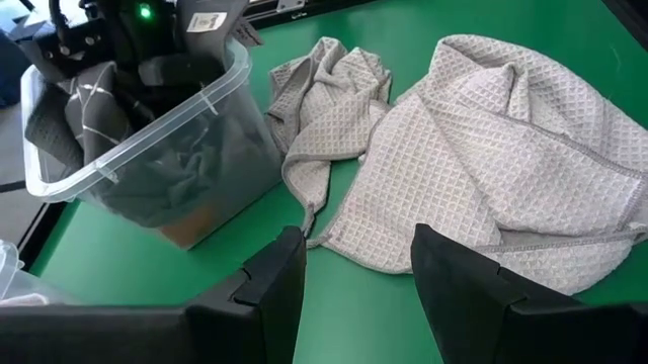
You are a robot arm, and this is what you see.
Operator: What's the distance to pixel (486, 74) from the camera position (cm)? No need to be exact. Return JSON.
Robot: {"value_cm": 32}
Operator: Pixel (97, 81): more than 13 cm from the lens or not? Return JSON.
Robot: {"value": true}
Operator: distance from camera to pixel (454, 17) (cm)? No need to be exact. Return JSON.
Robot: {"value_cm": 46}
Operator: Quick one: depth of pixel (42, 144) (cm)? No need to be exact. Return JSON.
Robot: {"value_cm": 26}
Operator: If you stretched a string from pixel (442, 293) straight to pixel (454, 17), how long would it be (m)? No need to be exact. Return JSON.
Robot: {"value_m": 0.49}
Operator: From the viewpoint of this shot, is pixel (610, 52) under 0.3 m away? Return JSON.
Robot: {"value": false}
